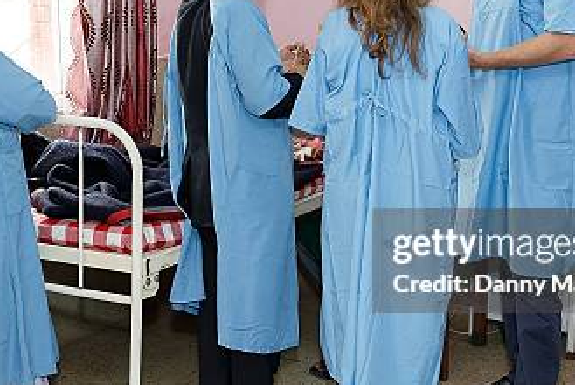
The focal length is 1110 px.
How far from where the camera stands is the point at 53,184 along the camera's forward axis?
3247 mm

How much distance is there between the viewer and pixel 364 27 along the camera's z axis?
8.54ft

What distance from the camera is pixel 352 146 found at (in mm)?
2691

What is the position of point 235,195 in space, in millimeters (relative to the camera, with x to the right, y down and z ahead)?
(-137, 7, 2885)

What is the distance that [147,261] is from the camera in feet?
9.70

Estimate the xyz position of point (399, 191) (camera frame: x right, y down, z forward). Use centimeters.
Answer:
(27, 0, 268)

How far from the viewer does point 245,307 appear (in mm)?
2926

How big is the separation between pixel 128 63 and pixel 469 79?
169 centimetres

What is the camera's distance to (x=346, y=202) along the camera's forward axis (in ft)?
8.91

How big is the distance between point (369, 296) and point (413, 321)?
0.12m

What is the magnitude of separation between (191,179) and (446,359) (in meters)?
1.24

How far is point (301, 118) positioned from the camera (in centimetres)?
274

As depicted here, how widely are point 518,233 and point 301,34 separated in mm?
1854

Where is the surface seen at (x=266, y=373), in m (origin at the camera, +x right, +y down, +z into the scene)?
(-0.06, 0.50, 3.09)

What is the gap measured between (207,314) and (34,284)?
0.47 meters

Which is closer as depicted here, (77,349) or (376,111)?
(376,111)

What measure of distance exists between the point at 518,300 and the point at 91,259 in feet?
3.79

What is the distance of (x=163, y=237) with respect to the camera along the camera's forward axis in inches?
118

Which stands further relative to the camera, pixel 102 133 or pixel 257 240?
pixel 102 133

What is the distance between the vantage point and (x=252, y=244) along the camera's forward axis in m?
2.91

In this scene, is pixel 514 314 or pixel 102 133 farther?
pixel 102 133
